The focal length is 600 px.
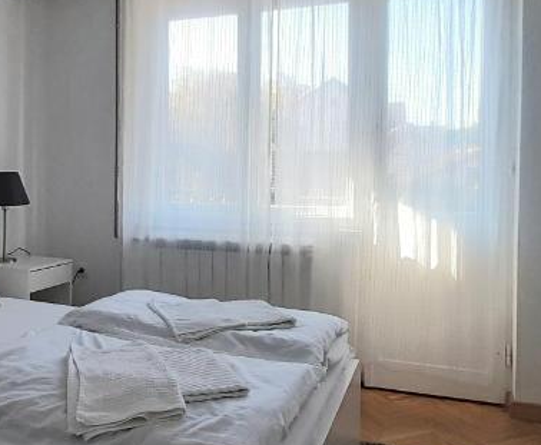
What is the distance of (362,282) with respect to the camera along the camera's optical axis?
363cm

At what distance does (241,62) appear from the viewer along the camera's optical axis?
3.69 meters

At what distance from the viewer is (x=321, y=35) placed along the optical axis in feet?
11.7

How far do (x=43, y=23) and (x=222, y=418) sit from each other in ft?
11.3

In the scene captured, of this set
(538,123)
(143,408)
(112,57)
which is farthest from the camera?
(112,57)

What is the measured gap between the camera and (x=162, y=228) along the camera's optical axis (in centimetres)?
391

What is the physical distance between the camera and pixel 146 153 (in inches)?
153

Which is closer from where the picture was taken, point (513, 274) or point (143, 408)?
point (143, 408)

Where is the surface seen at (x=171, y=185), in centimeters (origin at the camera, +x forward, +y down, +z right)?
(388, -25, -67)

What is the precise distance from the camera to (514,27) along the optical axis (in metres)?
3.36

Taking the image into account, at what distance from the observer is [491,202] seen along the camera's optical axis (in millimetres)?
3441

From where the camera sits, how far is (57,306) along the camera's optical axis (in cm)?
294

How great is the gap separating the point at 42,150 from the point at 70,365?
2728mm

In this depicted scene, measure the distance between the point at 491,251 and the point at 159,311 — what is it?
190 cm

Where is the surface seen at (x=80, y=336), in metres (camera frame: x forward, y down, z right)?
(2.06, 0.40, -0.68)

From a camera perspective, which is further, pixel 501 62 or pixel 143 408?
pixel 501 62

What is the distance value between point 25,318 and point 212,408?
4.72 feet

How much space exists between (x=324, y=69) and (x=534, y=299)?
165 cm

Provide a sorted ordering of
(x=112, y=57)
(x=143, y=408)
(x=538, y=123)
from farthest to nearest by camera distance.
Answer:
(x=112, y=57), (x=538, y=123), (x=143, y=408)

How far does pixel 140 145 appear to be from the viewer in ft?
12.8

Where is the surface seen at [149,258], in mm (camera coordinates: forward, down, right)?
(3944, 231, -829)

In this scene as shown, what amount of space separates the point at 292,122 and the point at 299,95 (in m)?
0.17
